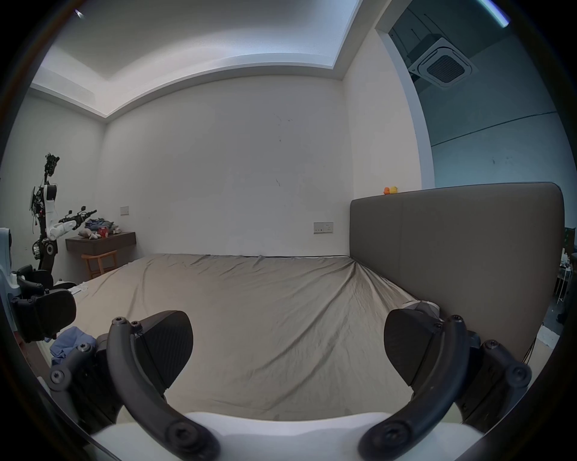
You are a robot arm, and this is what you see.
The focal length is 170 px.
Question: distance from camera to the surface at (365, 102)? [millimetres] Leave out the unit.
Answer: 1010

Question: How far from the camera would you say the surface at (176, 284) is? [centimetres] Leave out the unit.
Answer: 82.6

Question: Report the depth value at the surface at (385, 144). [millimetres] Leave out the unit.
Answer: 889

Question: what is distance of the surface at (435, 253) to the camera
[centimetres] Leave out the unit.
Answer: 49.9

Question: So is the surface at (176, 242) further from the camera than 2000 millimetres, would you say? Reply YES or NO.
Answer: NO.

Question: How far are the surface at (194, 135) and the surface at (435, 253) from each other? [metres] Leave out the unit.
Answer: 1.973

